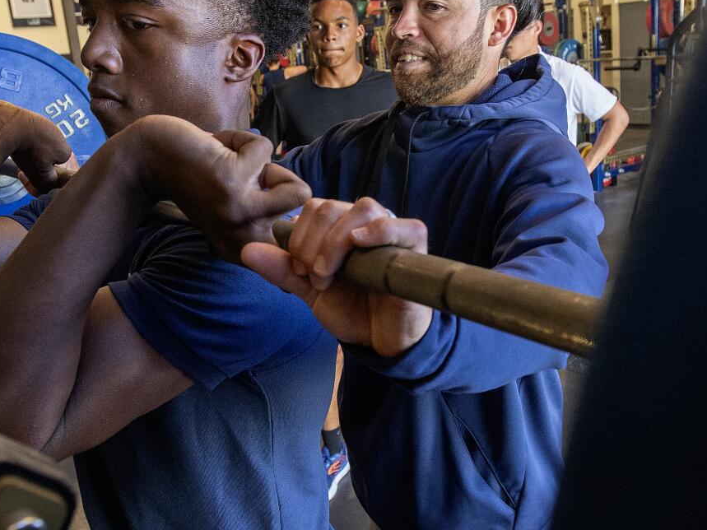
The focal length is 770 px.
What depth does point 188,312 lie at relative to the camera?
0.80 metres

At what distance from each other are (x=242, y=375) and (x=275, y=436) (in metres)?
0.09

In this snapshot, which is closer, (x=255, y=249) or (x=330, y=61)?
(x=255, y=249)

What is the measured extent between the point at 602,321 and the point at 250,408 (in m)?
0.73

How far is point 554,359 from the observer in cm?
86

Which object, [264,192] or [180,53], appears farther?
[180,53]

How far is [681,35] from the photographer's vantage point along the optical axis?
3392mm

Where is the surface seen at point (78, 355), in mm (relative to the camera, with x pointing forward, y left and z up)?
(776, 269, -90)

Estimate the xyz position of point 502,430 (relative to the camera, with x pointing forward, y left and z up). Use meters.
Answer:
(1.21, -0.24, -0.27)

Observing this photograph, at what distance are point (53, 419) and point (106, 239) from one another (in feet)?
0.63

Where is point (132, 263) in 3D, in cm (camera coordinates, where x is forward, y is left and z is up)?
(102, 29, 0)

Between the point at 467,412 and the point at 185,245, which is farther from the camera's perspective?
the point at 467,412

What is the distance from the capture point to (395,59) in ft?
5.44

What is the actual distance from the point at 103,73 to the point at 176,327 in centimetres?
45

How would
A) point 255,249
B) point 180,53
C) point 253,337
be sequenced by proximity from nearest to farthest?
point 255,249, point 253,337, point 180,53

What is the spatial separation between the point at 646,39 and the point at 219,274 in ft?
35.2

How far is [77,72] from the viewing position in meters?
1.75

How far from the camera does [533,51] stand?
2.21 metres

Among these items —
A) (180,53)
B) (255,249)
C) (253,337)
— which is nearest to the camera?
(255,249)

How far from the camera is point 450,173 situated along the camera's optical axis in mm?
1314

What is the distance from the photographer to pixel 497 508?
123 cm

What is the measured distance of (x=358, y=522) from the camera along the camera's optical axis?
8.31ft
